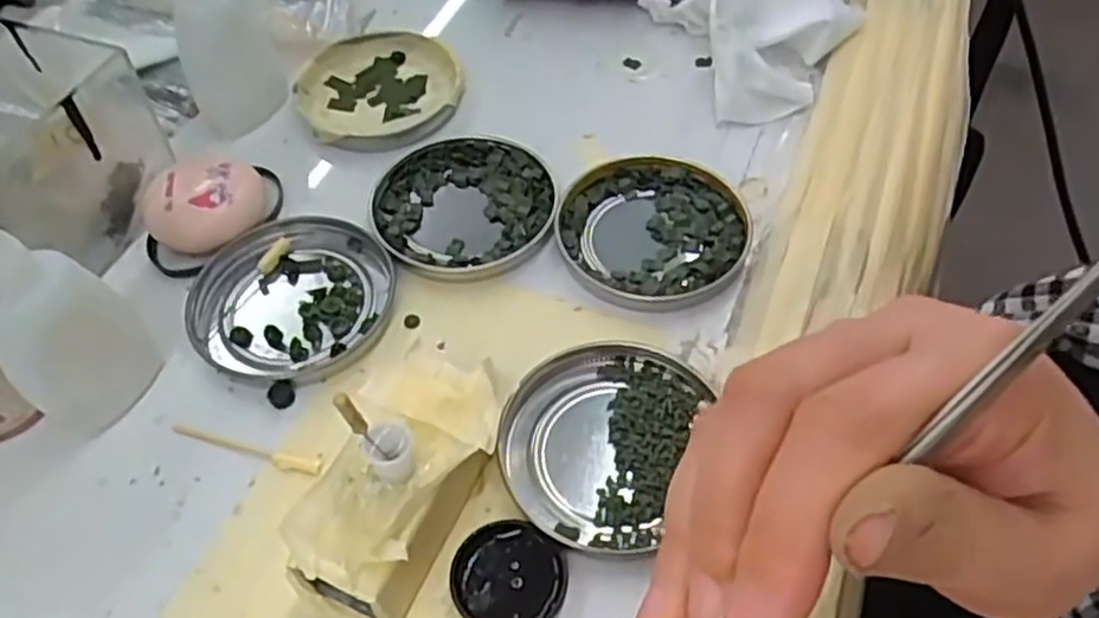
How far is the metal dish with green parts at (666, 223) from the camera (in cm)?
34.6
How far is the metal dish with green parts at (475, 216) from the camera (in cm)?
35.9
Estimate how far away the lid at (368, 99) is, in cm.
40.7
